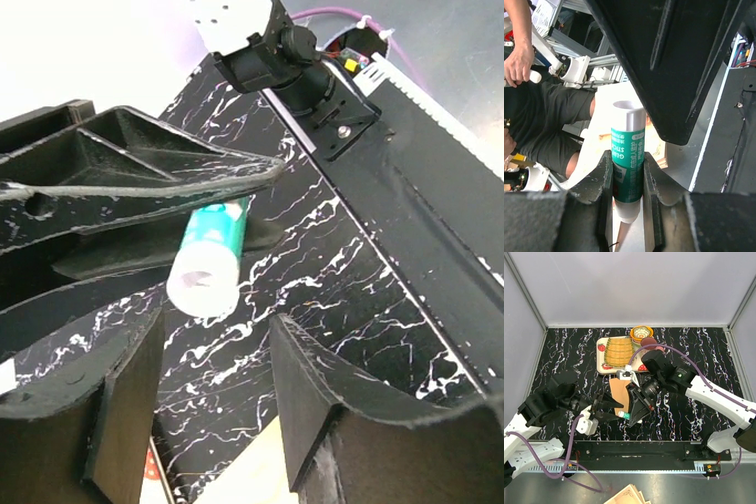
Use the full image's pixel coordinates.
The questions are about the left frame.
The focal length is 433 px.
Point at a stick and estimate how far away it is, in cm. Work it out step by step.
Location: (211, 261)
Edges: (177, 252), (240, 259)
Apparent span = √((240 - 177)² + (259 - 252)²) = 63 px
Physical span ≈ 1.9 cm
Depth = focal length · physical span / apparent span = 433 · 1.9 / 63 = 13.1 cm
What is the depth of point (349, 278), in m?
0.46
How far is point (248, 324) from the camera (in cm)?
52.4
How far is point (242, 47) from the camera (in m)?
0.43
